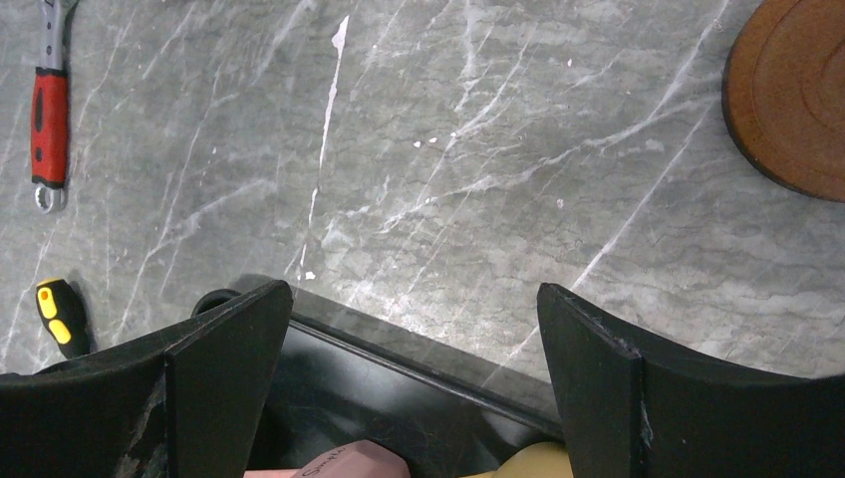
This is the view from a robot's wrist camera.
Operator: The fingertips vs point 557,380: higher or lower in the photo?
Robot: higher
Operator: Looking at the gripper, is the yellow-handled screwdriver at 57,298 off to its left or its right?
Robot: left
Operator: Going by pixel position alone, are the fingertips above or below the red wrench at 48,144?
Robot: below
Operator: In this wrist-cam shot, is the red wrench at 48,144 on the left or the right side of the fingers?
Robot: left
